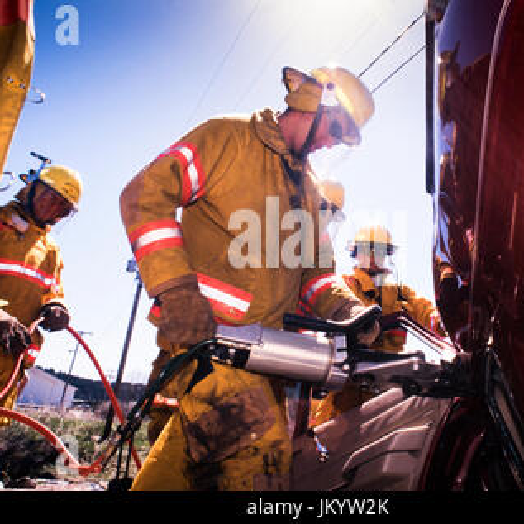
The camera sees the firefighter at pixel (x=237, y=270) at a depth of 139.9 centimetres.
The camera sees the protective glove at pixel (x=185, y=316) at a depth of 117.6 centimetres.
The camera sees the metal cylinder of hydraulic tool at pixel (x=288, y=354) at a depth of 114.6 centimetres.
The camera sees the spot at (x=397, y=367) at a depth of 99.7 centimetres.
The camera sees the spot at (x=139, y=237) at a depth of 124.3 centimetres.
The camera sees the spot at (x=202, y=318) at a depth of 118.4 centimetres.
